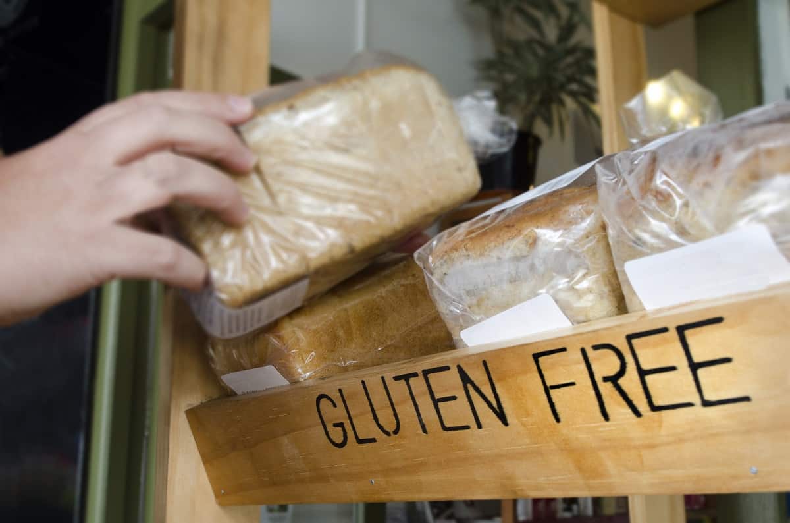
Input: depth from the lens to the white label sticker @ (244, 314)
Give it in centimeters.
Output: approx. 68 cm
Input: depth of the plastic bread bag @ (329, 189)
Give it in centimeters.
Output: approx. 66 cm
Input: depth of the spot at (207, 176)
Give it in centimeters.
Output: approx. 63 cm
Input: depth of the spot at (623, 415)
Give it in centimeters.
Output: approx. 59 cm
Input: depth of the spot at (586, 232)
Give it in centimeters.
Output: approx. 68 cm
